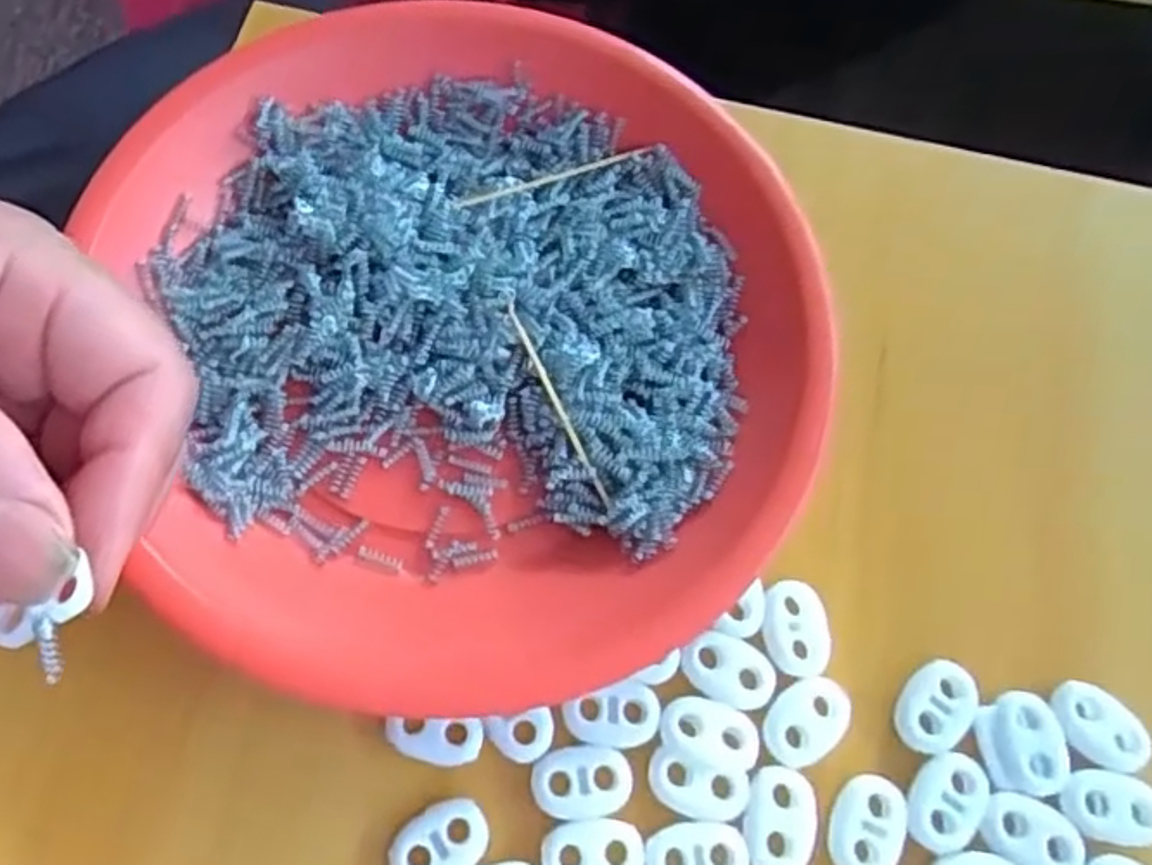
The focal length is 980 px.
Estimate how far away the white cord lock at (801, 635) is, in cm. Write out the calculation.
Edges: (798, 580), (798, 678)
Actual span ≈ 2.3 cm
Apparent span = 678 − 580 = 98 px
Depth = focal length × actual span / apparent span = 980 × 2.3 / 98 = 23.0 cm
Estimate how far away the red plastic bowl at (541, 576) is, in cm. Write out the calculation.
Edges: (70, 239), (817, 244)
Actual span ≈ 19.6 cm
Apparent span = √((817 − 70)² + (244 − 239)²) = 747 px
Depth = focal length × actual span / apparent span = 980 × 19.6 / 747 = 25.7 cm
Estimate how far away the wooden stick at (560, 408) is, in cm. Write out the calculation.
Edges: (507, 304), (608, 512)
Actual span ≈ 5.9 cm
Apparent span = √((608 − 507)² + (512 − 304)²) = 231 px
Depth = focal length × actual span / apparent span = 980 × 5.9 / 231 = 25.0 cm
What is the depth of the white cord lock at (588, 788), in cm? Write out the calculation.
Edges: (530, 783), (633, 783)
Actual span ≈ 2.3 cm
Apparent span = 633 − 530 = 103 px
Depth = focal length × actual span / apparent span = 980 × 2.3 / 103 = 21.9 cm
